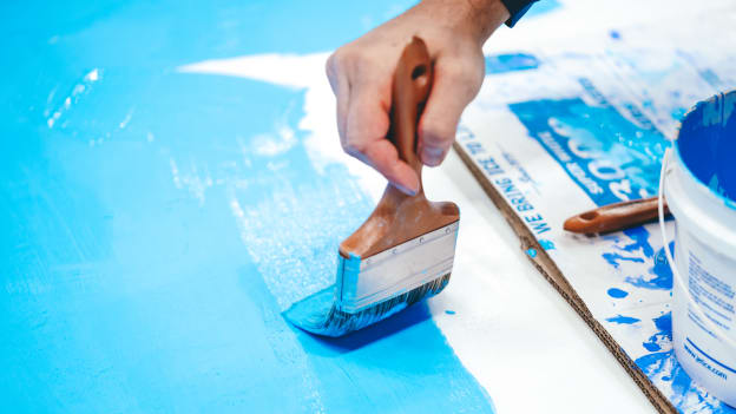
Input: How much farther from the camera is the spot at pixel (61, 122) than the spot at pixel (109, 258) (centimeters)? Number only.
Output: 14.1
Input: Please give distance of the paint brush at (391, 230) from the spot at pixel (122, 282). (in centimeters) Number only.
Output: 24.5
Input: Can you estimate how far the spot at pixel (61, 122) is from the spot at pixel (109, 258) (centimeters)? Number only.
Output: 20.7
Input: How far away from the viewer does the paint brush at (391, 230) sit (centimeters)? Number only.
Output: 80.3
Input: Camera-to-spot at pixel (122, 282) range (centimeters)? Number only.
Output: 89.3
